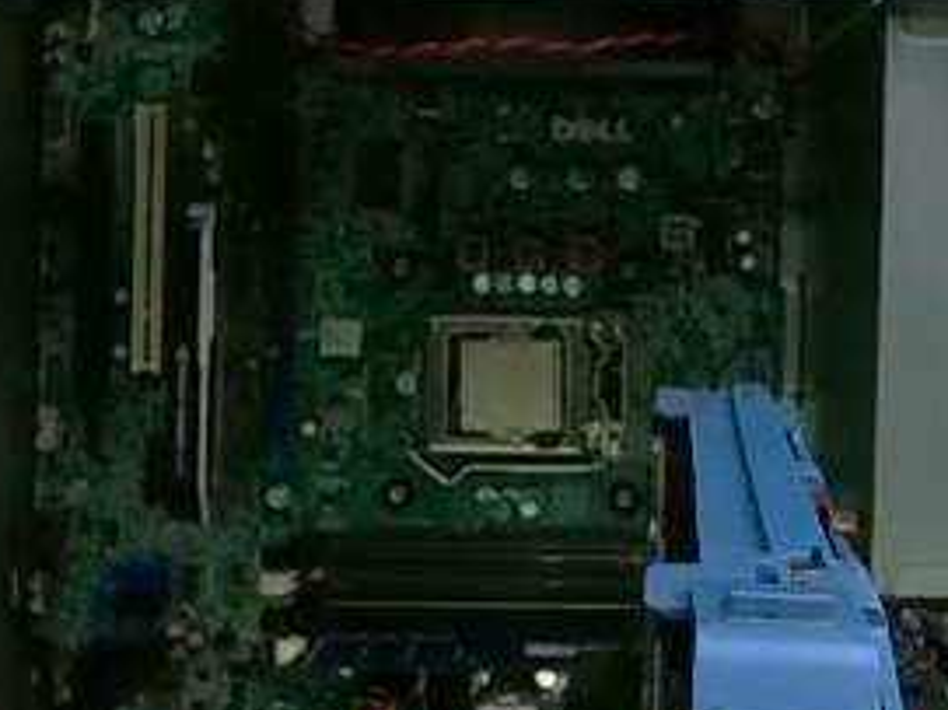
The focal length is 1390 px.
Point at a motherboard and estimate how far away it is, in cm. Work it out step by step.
Position in the image: (376, 288)
Endpoints: (39, 350), (780, 369)
Apparent size = √((780 − 39)² + (369 − 350)²) = 741 px
Physical size ≈ 24.3 cm
Depth = focal length × physical size / apparent size = 1390 × 24.3 / 741 = 45.6 cm
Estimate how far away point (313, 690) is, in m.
0.449
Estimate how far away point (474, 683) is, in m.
0.443
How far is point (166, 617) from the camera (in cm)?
44.9
